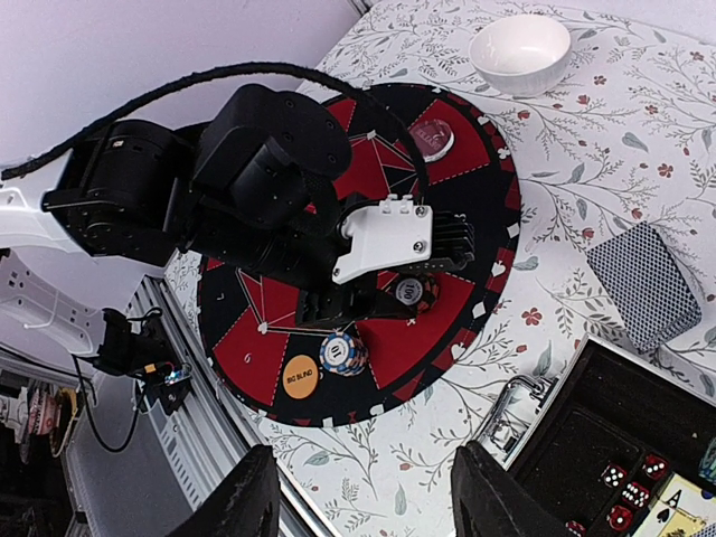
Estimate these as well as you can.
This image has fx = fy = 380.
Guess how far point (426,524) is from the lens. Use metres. About 0.278 m
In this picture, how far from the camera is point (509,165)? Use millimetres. About 368 mm
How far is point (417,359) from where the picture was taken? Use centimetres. About 34.5 cm
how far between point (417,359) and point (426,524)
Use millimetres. About 154 mm
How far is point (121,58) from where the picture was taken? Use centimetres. About 48.1 cm
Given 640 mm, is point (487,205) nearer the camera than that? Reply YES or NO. YES
